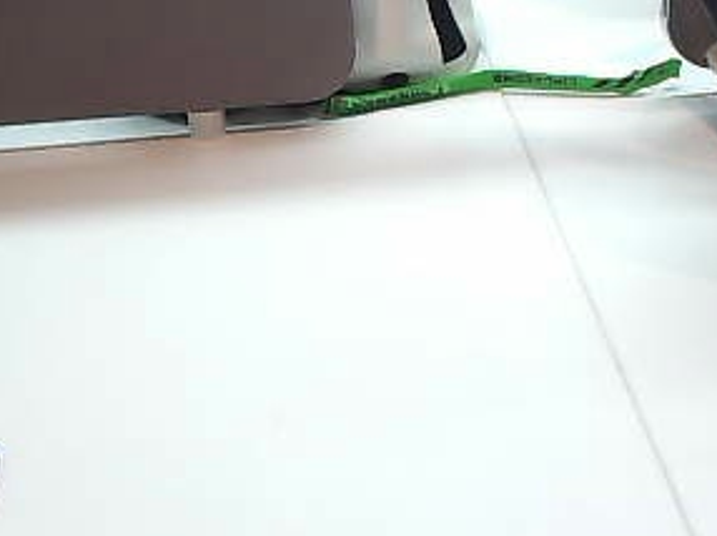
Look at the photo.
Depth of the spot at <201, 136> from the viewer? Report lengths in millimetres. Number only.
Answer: 740
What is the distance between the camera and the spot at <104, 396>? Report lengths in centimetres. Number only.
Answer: 50
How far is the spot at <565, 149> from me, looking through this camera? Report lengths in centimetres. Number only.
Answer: 68
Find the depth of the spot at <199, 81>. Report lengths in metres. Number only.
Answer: 0.72
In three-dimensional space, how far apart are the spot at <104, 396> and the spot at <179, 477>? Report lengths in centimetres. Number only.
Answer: 7
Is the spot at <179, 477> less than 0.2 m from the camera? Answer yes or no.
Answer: no
